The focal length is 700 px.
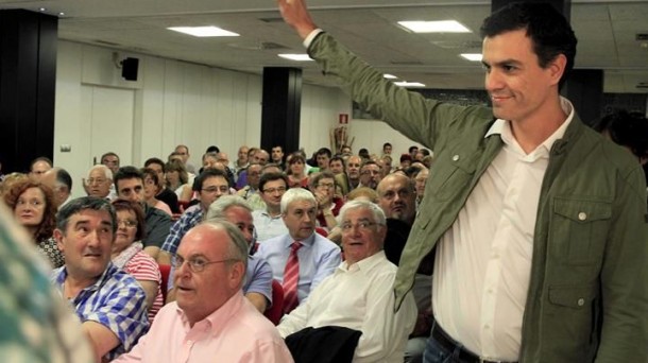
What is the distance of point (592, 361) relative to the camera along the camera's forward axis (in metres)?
1.45

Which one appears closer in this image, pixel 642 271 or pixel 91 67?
pixel 642 271

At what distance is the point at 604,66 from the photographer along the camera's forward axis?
1109cm

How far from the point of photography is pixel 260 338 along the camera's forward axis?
2053 mm

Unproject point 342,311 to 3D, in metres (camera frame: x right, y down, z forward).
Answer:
(0.08, 0.56, 3.03)

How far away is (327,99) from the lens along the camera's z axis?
65.7 ft

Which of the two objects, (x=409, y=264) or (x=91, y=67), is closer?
(x=409, y=264)

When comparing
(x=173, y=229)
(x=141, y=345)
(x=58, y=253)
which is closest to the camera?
(x=141, y=345)

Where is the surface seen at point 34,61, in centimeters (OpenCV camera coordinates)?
(-317, -132, 765)

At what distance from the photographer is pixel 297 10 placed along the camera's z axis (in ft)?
5.49

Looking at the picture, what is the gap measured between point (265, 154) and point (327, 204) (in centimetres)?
408

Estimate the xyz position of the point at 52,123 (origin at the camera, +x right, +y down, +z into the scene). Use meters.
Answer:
(-3.07, -0.65, 7.89)

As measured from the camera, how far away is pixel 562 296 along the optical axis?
4.48 ft

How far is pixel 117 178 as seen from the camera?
5211 mm

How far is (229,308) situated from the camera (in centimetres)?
219

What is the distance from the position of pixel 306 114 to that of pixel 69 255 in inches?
634

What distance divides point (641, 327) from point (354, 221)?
2.02 metres

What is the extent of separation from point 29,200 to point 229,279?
7.20ft

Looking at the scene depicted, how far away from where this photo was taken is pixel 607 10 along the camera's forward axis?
6.36 meters

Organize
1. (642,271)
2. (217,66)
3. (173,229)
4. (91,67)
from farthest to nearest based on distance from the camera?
1. (217,66)
2. (91,67)
3. (173,229)
4. (642,271)

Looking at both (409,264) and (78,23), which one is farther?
(78,23)

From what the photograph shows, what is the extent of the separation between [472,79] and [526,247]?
1394cm

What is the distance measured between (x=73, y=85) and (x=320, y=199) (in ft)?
22.4
